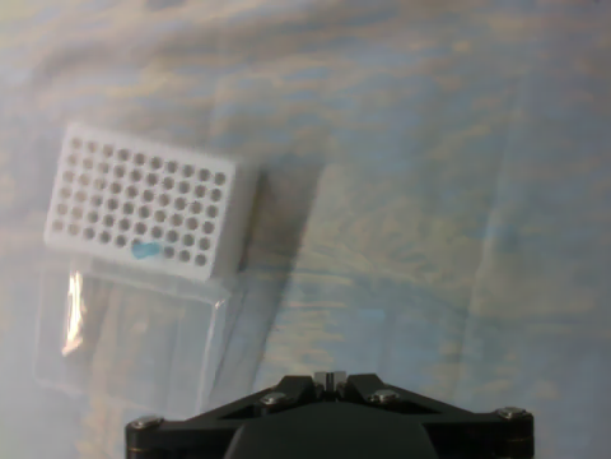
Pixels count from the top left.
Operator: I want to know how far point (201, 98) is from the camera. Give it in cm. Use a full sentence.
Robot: Point (201, 98) lies at roughly 41.5 cm from the camera.
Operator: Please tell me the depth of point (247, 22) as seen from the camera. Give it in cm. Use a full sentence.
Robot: Point (247, 22) is at a depth of 40.9 cm.
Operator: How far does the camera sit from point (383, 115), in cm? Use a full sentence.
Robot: In this image, the depth of point (383, 115) is roughly 40.7 cm.
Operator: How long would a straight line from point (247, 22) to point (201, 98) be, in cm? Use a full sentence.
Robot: The direct distance between point (247, 22) and point (201, 98) works out to 6.3 cm.
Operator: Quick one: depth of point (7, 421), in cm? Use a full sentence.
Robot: The distance between the camera and point (7, 421) comes out to 42.7 cm.
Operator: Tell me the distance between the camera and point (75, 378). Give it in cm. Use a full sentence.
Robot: Point (75, 378) sits 42.4 cm from the camera.
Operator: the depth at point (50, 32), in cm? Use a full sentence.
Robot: Point (50, 32) is at a depth of 41.1 cm.
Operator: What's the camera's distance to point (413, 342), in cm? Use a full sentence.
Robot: From the viewpoint of this photo, point (413, 342) is 41.0 cm away.
